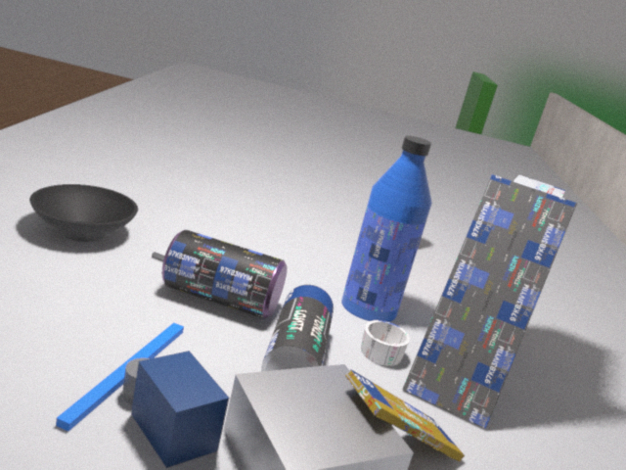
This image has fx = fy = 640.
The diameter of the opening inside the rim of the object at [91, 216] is 11.4 centimeters.
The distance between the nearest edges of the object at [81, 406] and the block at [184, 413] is 2.6 centimeters.
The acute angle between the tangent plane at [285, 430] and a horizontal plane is 0 degrees.
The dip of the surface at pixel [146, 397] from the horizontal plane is 90 degrees.
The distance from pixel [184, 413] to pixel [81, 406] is 9.7 centimeters.
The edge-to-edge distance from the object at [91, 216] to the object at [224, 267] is 8.0 centimeters.
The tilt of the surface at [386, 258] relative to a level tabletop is 90 degrees.
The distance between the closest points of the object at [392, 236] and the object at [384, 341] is 4.0 centimeters.
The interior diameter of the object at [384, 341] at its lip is 4.2 centimeters.
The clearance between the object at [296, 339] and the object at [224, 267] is 1.1 centimeters.
